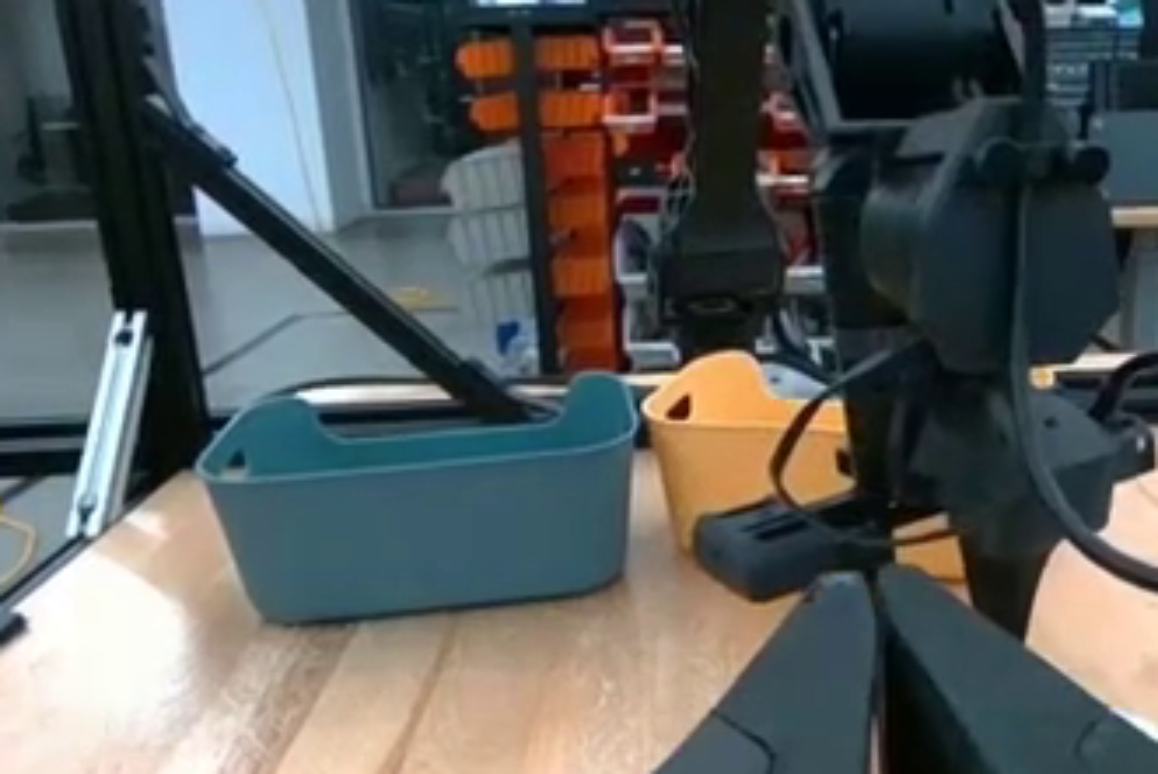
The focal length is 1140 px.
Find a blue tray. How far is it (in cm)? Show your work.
Pixel: (383, 523)
Opposite edges: (218, 515), (626, 486)
Apparent size = sqrt((626 - 218)^2 + (515 - 486)^2) = 409 px
True size ≈ 18.5 cm
Distance = focal length * true size / apparent size = 1140 * 18.5 / 409 = 51.6 cm
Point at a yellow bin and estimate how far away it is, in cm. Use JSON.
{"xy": [725, 443], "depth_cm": 53.0}
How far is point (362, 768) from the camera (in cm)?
42.3
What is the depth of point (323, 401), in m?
0.817
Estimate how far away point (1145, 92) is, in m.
2.411
